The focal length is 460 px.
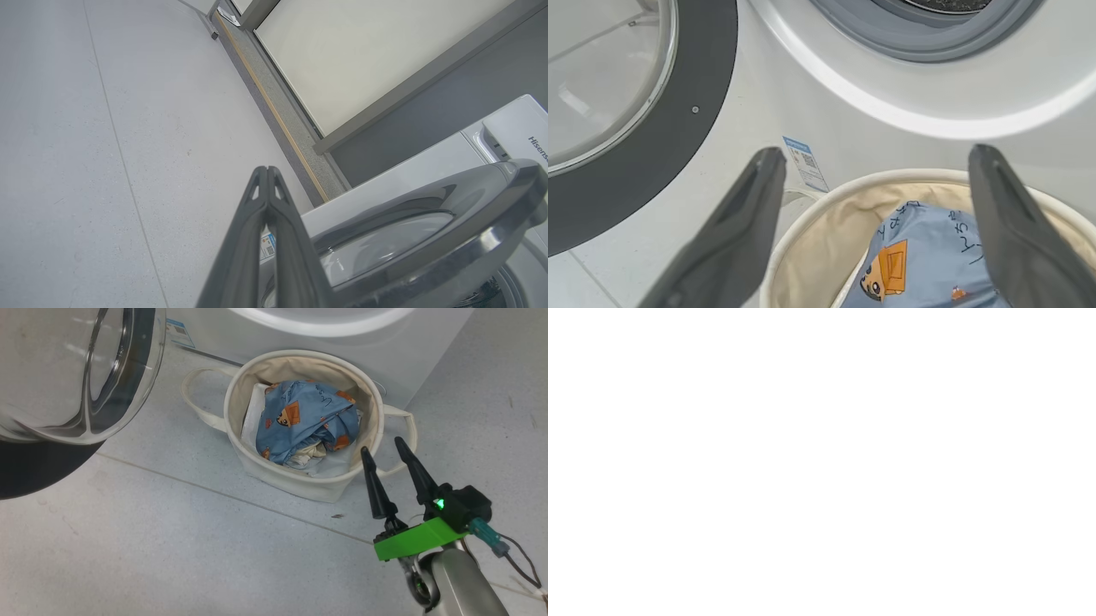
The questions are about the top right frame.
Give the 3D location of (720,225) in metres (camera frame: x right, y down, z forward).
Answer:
(-0.018, 0.012, 0.086)

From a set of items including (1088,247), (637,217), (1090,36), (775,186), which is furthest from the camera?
(637,217)

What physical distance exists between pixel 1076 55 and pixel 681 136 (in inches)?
16.16

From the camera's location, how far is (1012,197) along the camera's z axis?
3.26 inches

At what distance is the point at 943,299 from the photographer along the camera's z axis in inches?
13.18

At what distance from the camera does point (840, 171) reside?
70.2cm

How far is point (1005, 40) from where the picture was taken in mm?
367

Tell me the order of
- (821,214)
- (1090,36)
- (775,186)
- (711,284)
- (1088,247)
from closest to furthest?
(711,284) → (775,186) → (1090,36) → (1088,247) → (821,214)

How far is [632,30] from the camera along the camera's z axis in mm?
461

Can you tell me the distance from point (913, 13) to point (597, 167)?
1.182 feet

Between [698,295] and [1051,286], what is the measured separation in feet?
0.173

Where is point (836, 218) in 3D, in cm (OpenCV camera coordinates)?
(1.5, 6.7, 50.0)

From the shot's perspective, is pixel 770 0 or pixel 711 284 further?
pixel 770 0

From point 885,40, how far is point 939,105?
0.290 ft

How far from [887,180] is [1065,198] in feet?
0.580

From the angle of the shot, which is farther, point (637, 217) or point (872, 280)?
point (637, 217)

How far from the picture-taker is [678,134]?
0.534 meters

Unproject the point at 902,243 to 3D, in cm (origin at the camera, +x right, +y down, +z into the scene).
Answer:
(6.2, 6.9, 36.6)

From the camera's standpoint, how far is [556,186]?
472 mm

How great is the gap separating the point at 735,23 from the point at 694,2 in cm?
5.9

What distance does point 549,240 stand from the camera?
488mm

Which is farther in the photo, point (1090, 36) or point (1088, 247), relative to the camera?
point (1088, 247)

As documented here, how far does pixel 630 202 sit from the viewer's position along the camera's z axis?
0.527 metres
